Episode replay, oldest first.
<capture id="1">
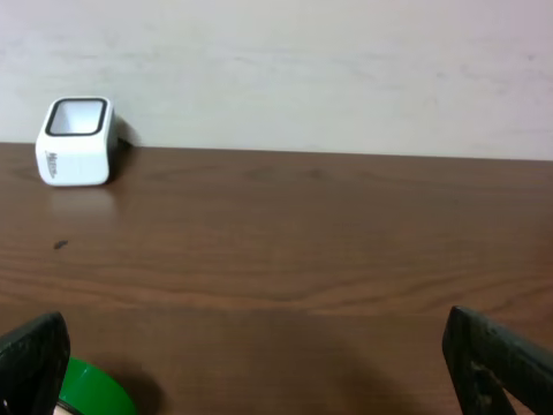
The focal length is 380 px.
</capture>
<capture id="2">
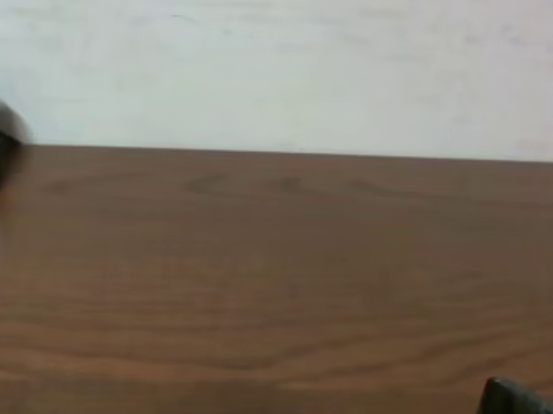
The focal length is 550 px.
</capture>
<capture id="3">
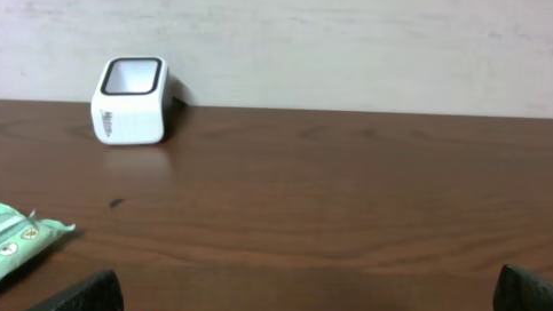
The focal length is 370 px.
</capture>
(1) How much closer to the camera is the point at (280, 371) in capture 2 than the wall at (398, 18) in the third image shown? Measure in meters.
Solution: 0.198 m.
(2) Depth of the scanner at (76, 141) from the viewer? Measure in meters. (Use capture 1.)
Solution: 0.449 m.
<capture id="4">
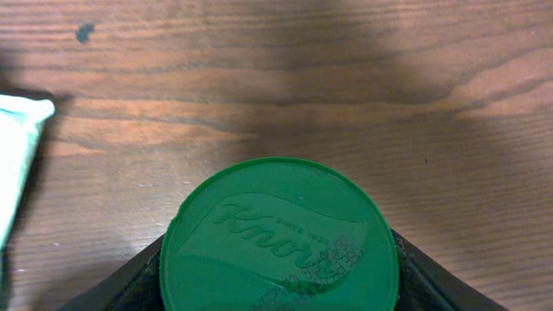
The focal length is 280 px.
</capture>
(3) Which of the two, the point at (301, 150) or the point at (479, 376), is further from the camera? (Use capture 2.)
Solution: The point at (301, 150).
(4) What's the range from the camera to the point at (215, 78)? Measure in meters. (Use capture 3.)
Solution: 0.598 m.
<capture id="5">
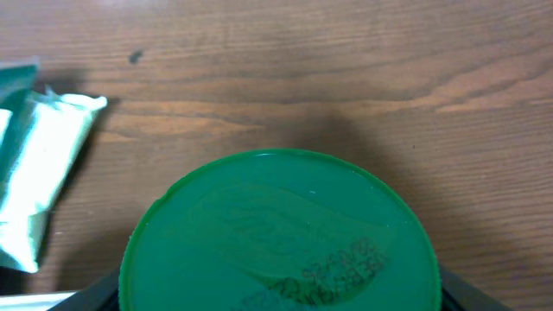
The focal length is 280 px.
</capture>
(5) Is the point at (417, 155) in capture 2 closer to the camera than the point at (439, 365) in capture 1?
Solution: No.
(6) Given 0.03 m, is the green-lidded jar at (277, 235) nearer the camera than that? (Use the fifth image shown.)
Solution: No.
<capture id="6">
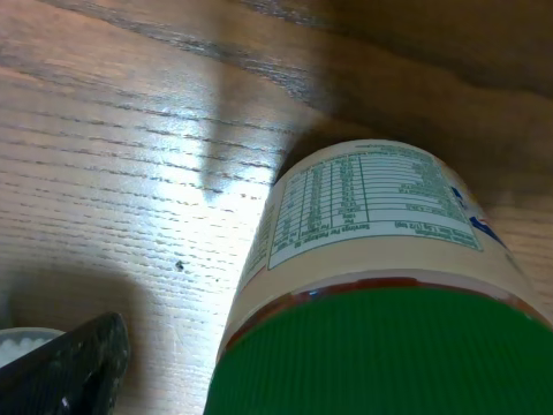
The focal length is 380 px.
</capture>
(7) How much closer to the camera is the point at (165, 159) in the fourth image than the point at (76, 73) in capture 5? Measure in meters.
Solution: 0.064 m.
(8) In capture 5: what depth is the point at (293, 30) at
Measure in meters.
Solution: 0.260 m.
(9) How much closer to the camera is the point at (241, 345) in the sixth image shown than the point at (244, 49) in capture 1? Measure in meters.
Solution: 0.463 m.
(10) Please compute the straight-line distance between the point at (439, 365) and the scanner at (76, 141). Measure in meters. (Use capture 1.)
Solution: 0.452 m.
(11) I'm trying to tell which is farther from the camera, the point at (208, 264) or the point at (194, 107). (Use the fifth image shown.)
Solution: The point at (194, 107).
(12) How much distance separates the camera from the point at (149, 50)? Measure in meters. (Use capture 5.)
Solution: 0.255 m.
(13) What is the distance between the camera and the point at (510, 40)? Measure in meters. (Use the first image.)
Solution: 0.544 m.
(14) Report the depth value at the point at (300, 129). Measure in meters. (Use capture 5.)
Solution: 0.222 m.
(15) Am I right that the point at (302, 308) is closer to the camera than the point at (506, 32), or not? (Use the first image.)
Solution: Yes.
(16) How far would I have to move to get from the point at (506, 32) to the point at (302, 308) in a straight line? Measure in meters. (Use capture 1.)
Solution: 0.490 m.
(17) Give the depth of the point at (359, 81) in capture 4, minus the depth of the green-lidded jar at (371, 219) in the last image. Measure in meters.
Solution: 0.125 m.
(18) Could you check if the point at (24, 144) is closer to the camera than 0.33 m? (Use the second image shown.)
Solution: No.
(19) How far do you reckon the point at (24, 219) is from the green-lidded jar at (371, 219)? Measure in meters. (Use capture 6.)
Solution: 0.125 m.
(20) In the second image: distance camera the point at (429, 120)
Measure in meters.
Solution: 0.626 m.
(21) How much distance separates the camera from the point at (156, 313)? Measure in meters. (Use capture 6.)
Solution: 0.155 m.
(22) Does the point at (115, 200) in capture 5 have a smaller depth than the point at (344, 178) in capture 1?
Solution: Yes.
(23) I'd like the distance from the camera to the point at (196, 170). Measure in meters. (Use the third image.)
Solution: 0.455 m.
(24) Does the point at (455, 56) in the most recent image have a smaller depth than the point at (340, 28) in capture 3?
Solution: Yes.
